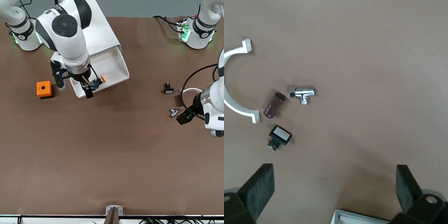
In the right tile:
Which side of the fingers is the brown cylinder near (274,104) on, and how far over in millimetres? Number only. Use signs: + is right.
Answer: -164
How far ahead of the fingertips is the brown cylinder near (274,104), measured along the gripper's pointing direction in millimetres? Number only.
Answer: 327
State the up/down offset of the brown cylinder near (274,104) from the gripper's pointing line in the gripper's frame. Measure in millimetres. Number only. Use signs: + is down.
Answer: -17
